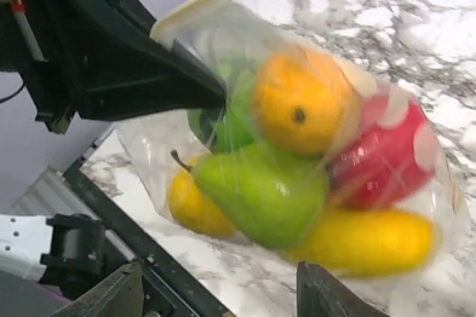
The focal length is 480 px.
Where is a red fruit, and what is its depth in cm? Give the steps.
Location: (388, 163)
Edges: (359, 207), (418, 106)
Span in pixels = sqrt((418 - 359)^2 + (207 - 106)^2) = 117 px
Real span ≈ 6.8 cm
Depth = focal length * real span / span in pixels = 480 * 6.8 / 117 = 27.9 cm
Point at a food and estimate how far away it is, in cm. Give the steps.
Location: (269, 190)
Edges: (235, 151), (311, 228)
Span in pixels = sqrt((311 - 235)^2 + (228 - 151)^2) = 108 px
Real span ≈ 6.5 cm
Depth = focal length * real span / span in pixels = 480 * 6.5 / 108 = 28.9 cm
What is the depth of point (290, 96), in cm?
24.2
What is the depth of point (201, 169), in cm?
31.3
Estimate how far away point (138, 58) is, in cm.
26.0
